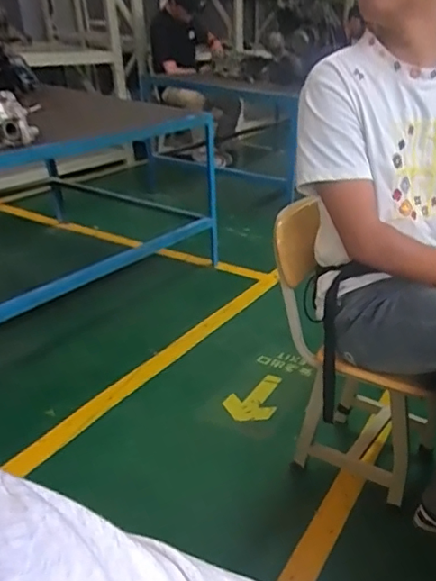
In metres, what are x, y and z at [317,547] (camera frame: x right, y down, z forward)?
(0.260, 0.693, 1.227)

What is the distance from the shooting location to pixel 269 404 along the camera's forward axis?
5.917 ft

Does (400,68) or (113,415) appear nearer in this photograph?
(400,68)

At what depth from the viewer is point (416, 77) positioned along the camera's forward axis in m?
1.041

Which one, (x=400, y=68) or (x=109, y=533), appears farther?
(x=400, y=68)

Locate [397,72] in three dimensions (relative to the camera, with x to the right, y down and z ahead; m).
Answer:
(0.342, -0.382, 1.038)

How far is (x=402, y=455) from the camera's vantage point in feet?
4.133

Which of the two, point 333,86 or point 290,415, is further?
point 290,415

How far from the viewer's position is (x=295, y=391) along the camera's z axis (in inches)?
74.77

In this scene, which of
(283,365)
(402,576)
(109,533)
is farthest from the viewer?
(283,365)

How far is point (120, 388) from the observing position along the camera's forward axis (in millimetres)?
1894

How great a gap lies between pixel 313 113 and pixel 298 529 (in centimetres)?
100.1

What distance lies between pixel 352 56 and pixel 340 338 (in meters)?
0.536

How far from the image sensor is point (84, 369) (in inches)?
85.95

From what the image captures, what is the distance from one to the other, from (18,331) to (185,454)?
98.0 cm

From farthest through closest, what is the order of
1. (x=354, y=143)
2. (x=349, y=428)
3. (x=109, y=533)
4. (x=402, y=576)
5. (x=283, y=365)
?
1. (x=283, y=365)
2. (x=349, y=428)
3. (x=402, y=576)
4. (x=354, y=143)
5. (x=109, y=533)

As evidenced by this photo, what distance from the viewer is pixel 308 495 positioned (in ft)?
4.567

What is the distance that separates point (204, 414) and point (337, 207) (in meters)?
0.987

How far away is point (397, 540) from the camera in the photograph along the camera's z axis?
48.88 inches

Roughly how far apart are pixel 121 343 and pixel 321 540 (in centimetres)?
132.3

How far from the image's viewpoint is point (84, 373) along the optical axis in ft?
7.130

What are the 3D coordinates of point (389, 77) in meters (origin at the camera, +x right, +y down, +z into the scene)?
(0.327, -0.372, 1.038)

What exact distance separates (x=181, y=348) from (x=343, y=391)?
2.525ft
